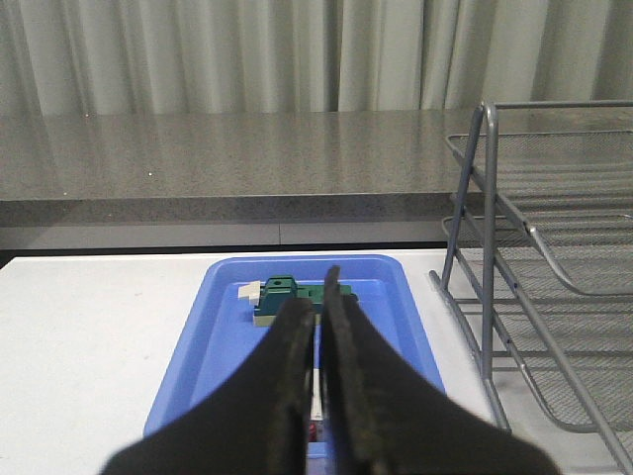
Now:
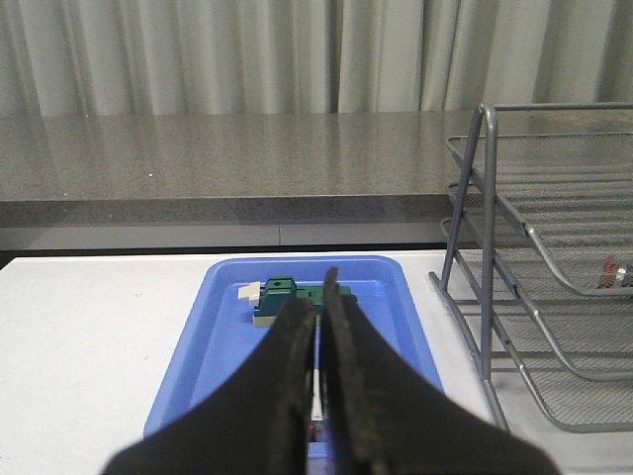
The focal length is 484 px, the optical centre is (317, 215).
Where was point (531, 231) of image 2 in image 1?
[532, 229]
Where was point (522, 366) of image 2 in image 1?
[523, 365]
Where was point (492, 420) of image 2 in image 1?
[493, 419]
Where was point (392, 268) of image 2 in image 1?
[392, 267]
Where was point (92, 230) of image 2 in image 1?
[92, 229]
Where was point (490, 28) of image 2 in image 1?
[490, 26]
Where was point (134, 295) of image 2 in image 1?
[134, 294]
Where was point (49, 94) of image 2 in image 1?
[49, 93]
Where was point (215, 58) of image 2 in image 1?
[214, 57]
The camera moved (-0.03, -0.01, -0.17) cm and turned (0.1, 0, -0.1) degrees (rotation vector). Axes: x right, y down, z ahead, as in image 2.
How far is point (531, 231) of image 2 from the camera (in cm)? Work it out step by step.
Match in image 1: (532, 229)
Lens distortion: small
With the camera's turn undone = (532, 229) rotated by (-0.1, 0, 0.1) degrees = (532, 230)
Parallax in x = 532 − 531 = 1 px, too small to triangulate
Depth by eye ≈ 38.7 cm
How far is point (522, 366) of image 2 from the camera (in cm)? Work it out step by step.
Match in image 1: (523, 365)
Lens distortion: small
With the camera's turn undone = (523, 365) rotated by (-0.1, 0, 0.1) degrees = (523, 366)
Parallax in x = 523 − 522 = 1 px, too small to triangulate
Depth by eye ≈ 41.6 cm
